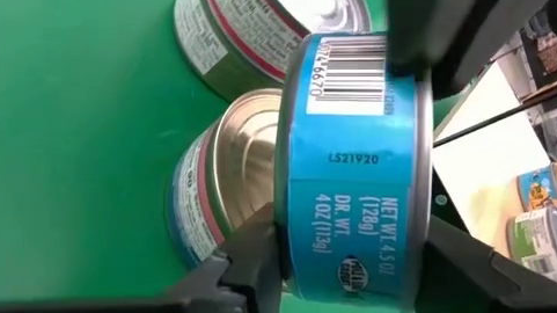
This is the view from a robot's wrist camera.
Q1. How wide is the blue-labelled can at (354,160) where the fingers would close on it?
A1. The span of the blue-labelled can at (354,160) from edge to edge is 1.3 in.

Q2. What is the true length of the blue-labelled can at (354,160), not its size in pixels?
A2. In the real world, the longest dimension of the blue-labelled can at (354,160) is about 2.6 in.

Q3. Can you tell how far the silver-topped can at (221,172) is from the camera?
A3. Measured from the camera, the silver-topped can at (221,172) is 4.8 in away.

